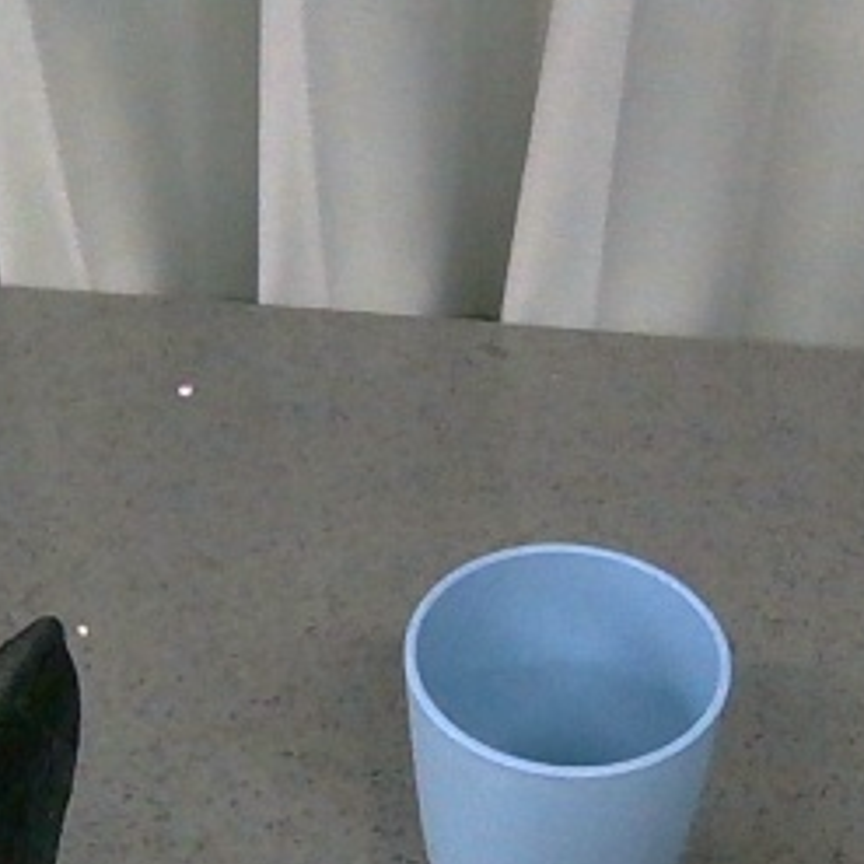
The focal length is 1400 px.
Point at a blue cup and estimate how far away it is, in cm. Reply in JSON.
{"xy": [568, 666], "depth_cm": 38.4}
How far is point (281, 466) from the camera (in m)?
0.566
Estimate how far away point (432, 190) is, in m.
0.635
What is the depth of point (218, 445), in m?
0.579
